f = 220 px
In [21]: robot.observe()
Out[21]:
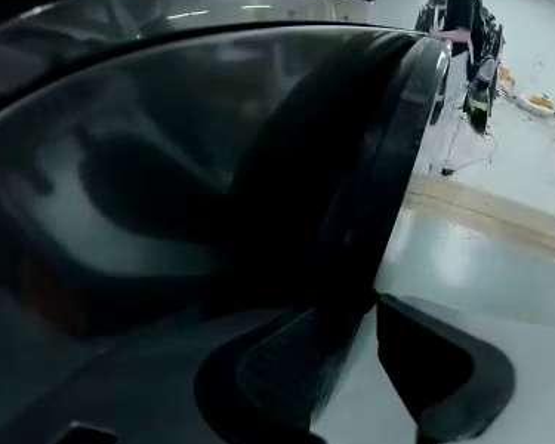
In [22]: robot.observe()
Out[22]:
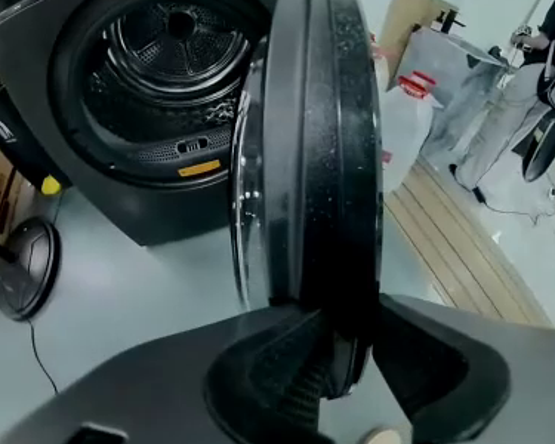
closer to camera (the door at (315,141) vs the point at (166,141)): The door at (315,141)
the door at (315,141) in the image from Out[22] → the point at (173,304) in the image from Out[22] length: 0.744 m
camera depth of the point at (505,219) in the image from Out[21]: 0.846 m
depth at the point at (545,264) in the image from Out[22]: 0.841 m
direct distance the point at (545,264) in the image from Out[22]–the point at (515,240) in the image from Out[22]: 0.338 m
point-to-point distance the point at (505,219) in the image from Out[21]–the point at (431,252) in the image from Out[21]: 0.731 m
